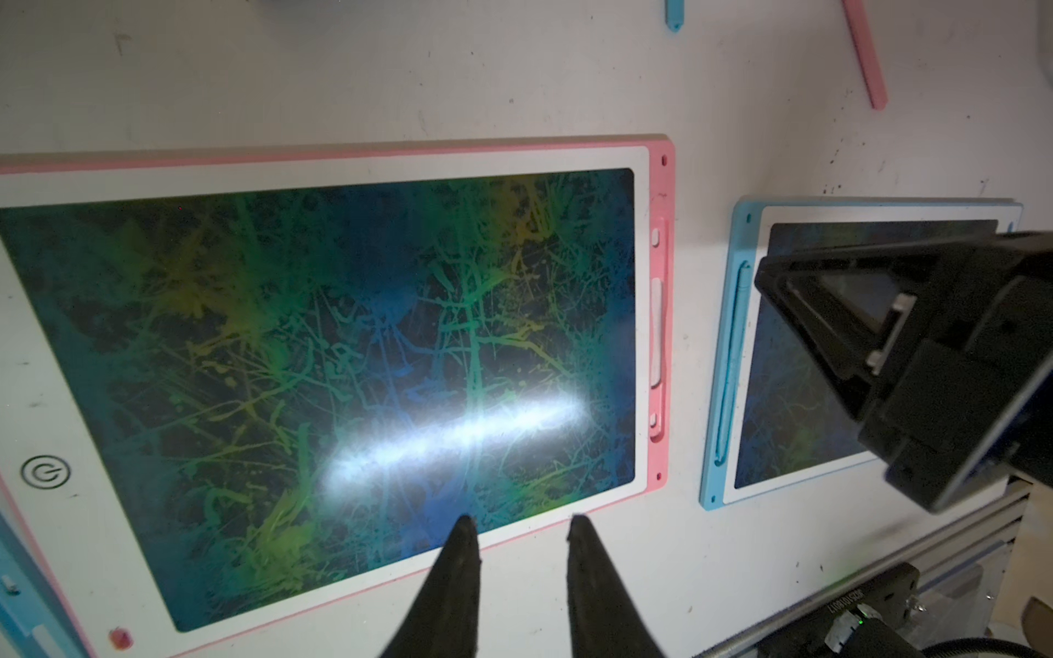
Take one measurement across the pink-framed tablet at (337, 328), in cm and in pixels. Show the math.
Physical span ≈ 19.4 cm
Opposite edges: (332, 148), (346, 596)
Span in the image = √((346 − 332)² + (596 − 148)²) = 448 px
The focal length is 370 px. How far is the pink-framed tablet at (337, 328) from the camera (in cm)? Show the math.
Distance = focal length × physical span ÷ span in the image = 370 × 19.4 ÷ 448 = 16.0 cm
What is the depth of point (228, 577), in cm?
16.3
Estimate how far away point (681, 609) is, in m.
0.272
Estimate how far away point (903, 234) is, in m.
0.253
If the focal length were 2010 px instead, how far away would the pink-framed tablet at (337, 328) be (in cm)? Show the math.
Distance = focal length × physical span ÷ span in the image = 2010 × 19.4 ÷ 448 = 87.0 cm
